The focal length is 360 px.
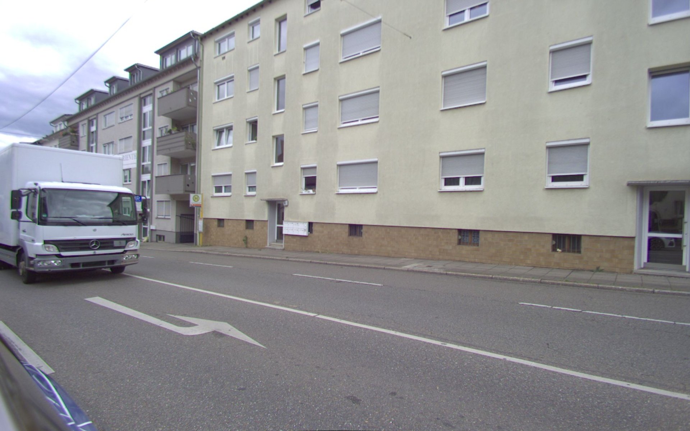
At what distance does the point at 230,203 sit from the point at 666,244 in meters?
19.4

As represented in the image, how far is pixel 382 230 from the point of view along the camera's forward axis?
14.7 metres

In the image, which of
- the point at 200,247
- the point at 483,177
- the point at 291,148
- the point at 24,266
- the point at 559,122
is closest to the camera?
the point at 24,266

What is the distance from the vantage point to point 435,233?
13222 mm

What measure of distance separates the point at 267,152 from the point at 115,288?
12.4 meters

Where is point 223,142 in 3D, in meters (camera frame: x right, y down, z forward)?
(-7.18, -4.32, 22.21)

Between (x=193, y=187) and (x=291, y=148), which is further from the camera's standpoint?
(x=193, y=187)

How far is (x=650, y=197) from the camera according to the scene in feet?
32.0

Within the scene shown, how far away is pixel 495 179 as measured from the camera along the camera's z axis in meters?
11.9

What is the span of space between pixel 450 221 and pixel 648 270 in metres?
5.48

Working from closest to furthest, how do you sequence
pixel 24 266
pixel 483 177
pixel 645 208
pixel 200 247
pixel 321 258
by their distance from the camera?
pixel 24 266
pixel 645 208
pixel 483 177
pixel 321 258
pixel 200 247

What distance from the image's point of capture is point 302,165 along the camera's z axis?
17.6 meters

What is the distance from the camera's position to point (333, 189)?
53.4ft

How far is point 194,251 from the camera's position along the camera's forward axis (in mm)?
19971

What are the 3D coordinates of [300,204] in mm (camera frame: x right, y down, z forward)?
(-1926, -455, 17644)

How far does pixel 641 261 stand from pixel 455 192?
5.41 m

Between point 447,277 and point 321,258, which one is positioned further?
point 321,258

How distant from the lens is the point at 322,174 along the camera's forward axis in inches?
659

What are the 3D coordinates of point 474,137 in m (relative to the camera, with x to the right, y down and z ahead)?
(4.66, -2.59, 12.36)

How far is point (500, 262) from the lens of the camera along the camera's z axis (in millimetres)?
11779

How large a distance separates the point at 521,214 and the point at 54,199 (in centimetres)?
1389

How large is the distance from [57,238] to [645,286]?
1384 cm

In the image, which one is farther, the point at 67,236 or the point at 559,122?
the point at 559,122
